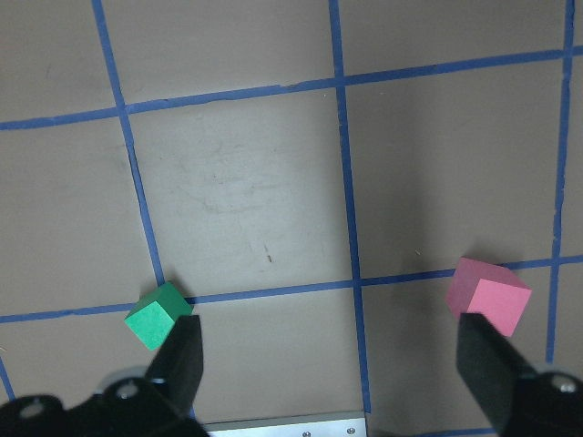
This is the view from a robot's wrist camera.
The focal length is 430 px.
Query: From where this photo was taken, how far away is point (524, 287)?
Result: 46.0 centimeters
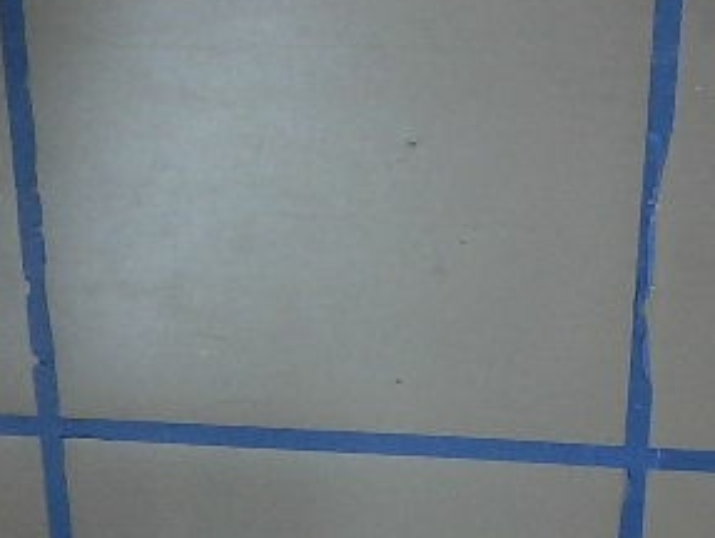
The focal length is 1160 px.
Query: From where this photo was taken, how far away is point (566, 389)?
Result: 45.6 centimeters
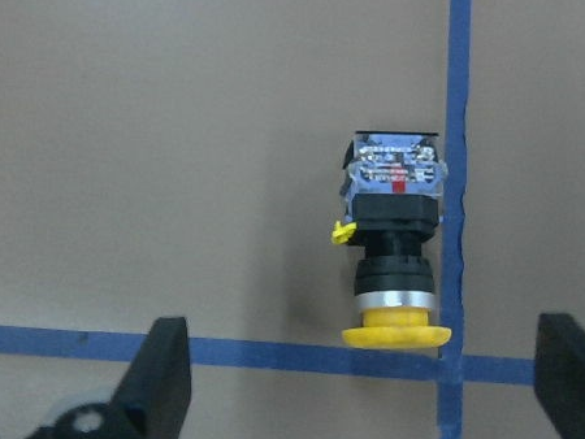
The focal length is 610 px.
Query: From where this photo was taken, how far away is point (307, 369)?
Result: 23.3 centimeters
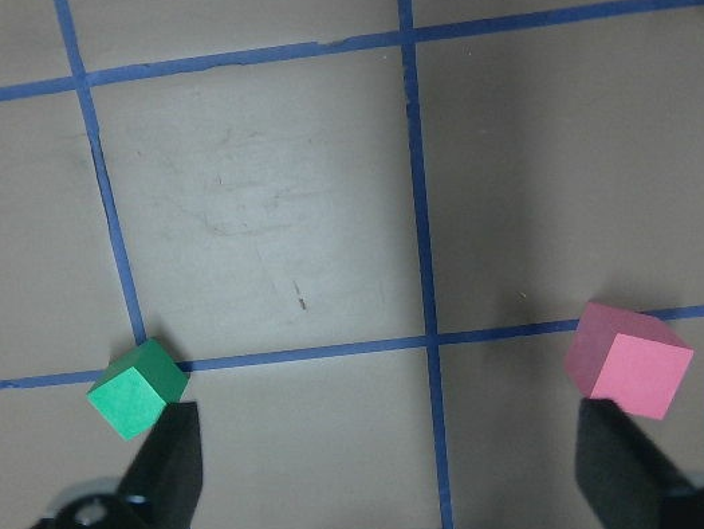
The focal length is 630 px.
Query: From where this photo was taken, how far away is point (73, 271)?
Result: 49.8 centimeters
